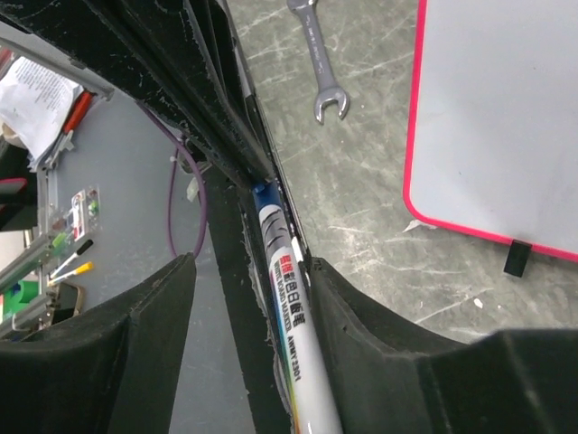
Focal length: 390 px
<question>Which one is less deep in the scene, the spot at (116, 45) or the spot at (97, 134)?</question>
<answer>the spot at (116, 45)</answer>
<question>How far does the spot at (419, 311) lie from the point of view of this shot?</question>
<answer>approximately 363 millimetres</answer>
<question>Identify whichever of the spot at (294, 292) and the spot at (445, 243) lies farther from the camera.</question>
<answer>the spot at (445, 243)</answer>
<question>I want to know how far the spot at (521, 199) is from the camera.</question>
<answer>approximately 300 millimetres</answer>
